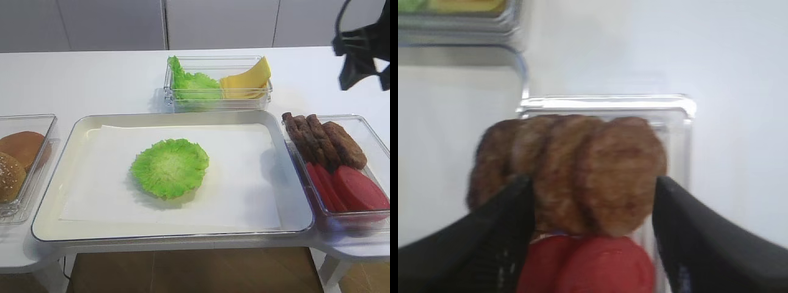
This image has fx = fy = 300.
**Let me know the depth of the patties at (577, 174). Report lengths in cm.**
20.4 centimeters.

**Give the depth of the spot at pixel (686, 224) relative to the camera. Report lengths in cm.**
8.6 centimeters.

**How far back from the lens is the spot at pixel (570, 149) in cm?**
20.6 centimeters.

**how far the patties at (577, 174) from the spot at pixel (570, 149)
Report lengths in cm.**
1.8 centimeters.

